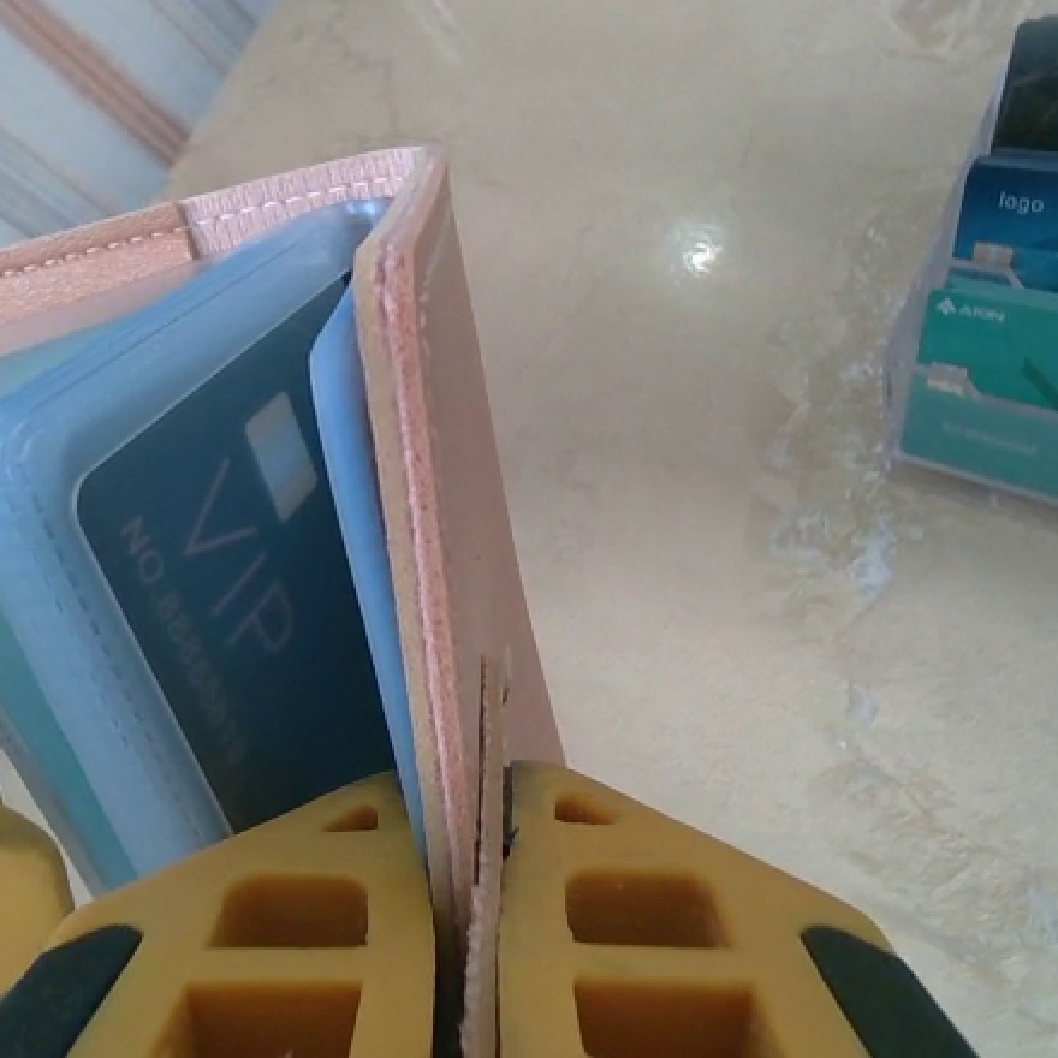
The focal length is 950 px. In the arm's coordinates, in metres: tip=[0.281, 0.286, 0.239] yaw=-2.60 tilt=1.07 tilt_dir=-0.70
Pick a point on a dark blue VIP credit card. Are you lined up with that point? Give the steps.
Dark blue VIP credit card: pixel (220, 628)
Going straight down, the gripper lands at: (884, 942)
Gap right in the picture ≈ -0.015 m
Gap up in the picture ≈ 0.015 m
Picture right, in the arm's axes = (cos(yaw), sin(yaw)) = (cos(-2.60), sin(-2.60)) = (-0.857, -0.516)
Picture up, in the arm's axes = (-sin(yaw), cos(yaw)) = (0.516, -0.857)
Move = gap right × picture right + gap up × picture up = -0.015 × (-0.857, -0.516) + 0.015 × (0.516, -0.857) = (0.021, -0.005) m
Target = tip + move = (0.281, 0.286) + (0.021, -0.005) = (0.302, 0.281) m
Length of the move = √(0.021² + (-0.005)²) = 0.022 m
Lined up (within 0.02 m)? 0.022 ≥ 0.02, so no
